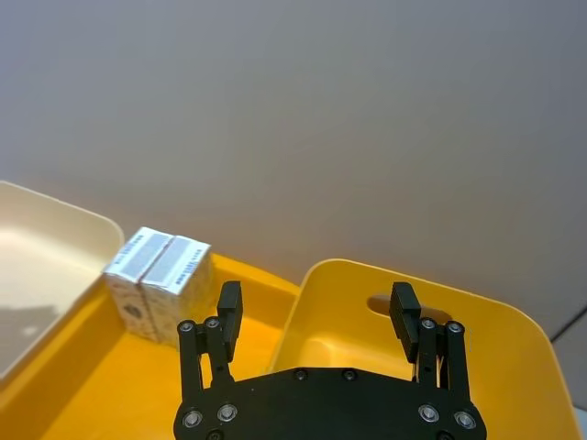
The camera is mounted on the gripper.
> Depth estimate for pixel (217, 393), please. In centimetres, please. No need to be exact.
around 11 cm
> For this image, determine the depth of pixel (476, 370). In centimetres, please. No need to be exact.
around 35 cm
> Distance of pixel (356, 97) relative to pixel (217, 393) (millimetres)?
around 207 mm
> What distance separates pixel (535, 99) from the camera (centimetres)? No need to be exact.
around 22 cm
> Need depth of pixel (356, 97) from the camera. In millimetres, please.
around 250 mm
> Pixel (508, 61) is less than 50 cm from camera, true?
yes
